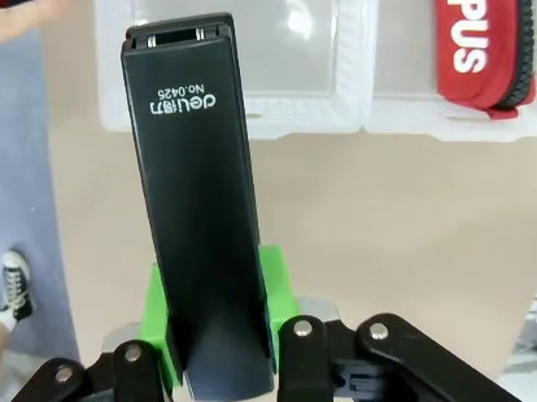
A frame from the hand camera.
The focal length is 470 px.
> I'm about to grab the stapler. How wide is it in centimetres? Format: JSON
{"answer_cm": 2.7}
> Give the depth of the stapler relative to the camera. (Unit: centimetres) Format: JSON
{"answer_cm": 11.7}
